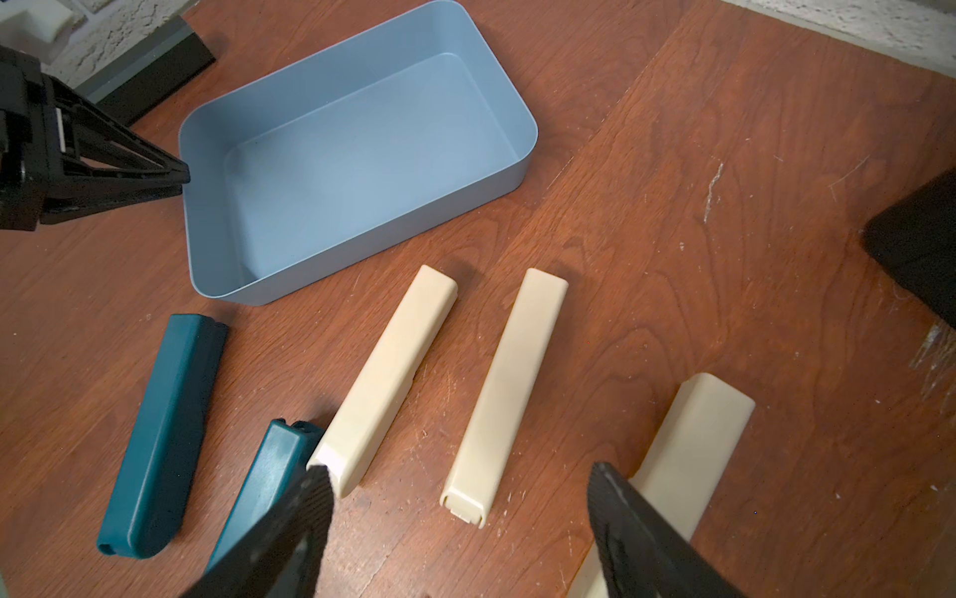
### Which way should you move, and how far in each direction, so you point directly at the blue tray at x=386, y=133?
76 mm left and 75 mm up

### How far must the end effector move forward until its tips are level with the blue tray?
272 mm

